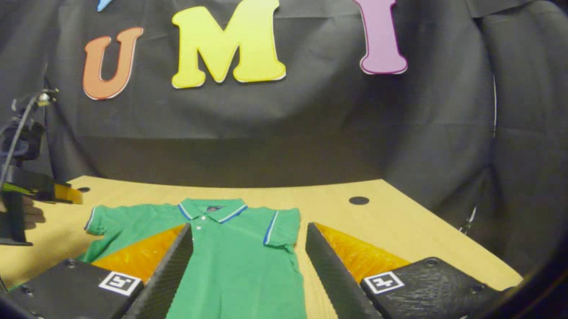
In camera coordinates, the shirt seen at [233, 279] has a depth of 0.322 metres.
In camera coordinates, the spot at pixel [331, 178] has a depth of 0.721 metres.
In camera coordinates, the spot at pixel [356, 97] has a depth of 0.608 metres.
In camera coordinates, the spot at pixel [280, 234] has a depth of 0.441 metres.
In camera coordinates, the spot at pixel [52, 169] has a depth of 0.630 metres.
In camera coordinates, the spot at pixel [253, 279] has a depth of 0.326 metres.
